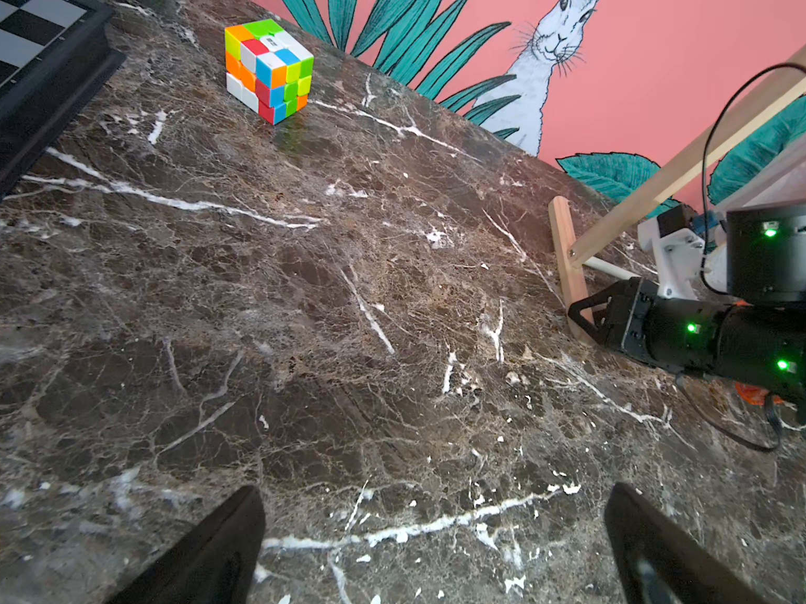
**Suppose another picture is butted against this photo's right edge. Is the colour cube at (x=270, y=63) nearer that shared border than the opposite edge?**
no

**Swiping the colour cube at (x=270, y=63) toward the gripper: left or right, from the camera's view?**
right

